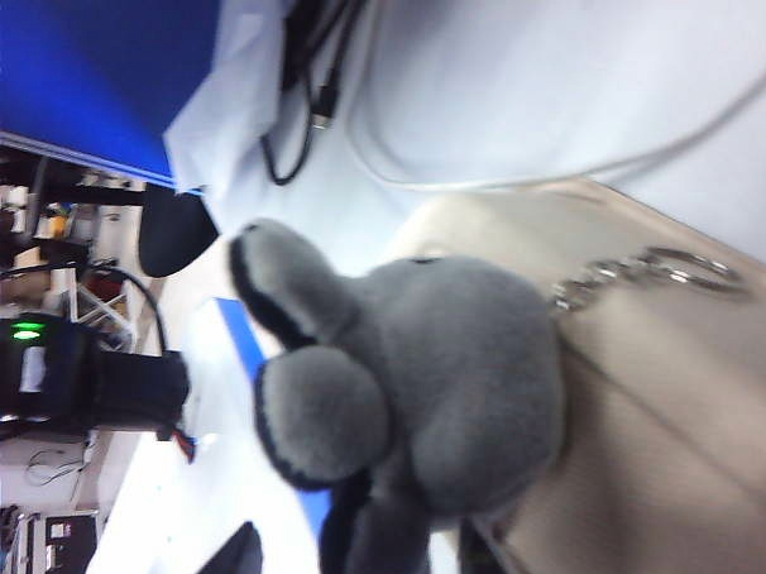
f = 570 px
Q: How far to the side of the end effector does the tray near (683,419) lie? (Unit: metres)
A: right by 0.058m
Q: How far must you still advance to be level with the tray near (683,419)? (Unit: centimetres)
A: 1.7cm
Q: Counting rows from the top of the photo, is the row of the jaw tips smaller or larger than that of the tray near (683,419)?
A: larger
